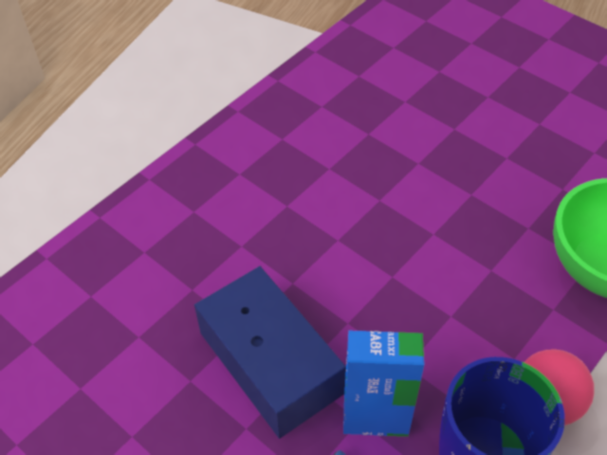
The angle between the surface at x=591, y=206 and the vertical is 25 deg.
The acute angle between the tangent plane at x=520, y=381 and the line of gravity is 2 deg.
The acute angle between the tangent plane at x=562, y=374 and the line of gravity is 82 deg.
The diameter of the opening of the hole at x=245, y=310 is 5 mm.
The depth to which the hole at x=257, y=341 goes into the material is 4 mm.
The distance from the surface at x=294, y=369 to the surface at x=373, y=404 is 46 mm.
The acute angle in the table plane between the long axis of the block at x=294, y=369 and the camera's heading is 35 deg.
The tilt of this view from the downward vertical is 38 deg.
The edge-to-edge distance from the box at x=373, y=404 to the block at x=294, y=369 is 5 mm.
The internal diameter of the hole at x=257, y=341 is 7 mm.
